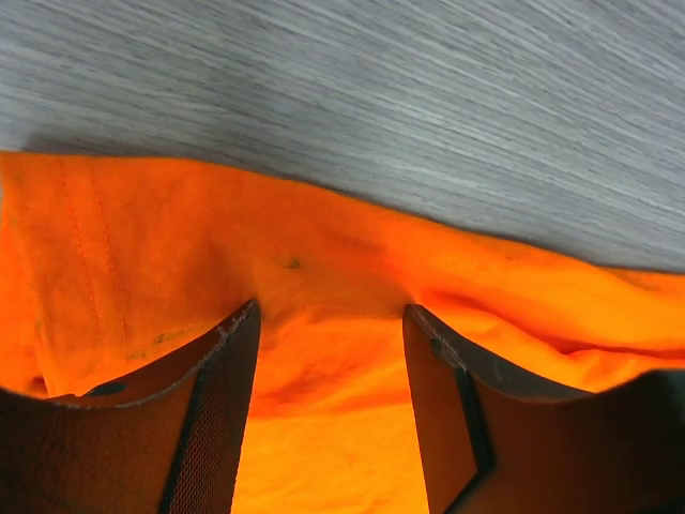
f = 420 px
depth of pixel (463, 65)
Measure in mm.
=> about 138 mm
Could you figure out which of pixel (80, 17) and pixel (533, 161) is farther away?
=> pixel (533, 161)
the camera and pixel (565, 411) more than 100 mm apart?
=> no
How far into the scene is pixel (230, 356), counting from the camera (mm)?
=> about 106 mm
